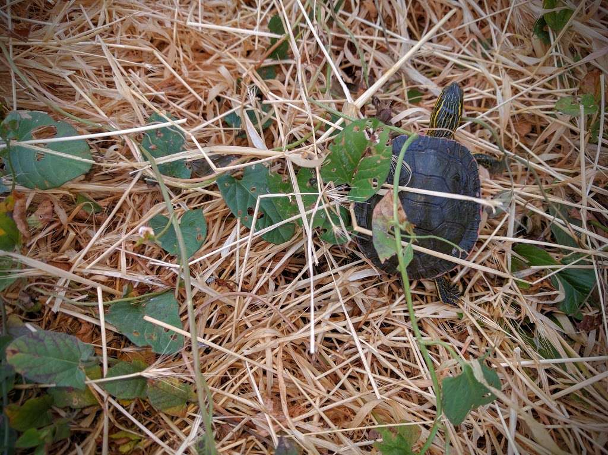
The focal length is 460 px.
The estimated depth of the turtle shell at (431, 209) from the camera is 38.5 cm.
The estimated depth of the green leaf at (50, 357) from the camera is 31.9 cm.
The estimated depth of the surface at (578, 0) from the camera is 43.9 cm.
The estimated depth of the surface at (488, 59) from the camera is 47.7 cm.
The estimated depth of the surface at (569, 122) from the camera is 44.6 cm.
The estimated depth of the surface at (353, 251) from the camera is 40.6 cm.
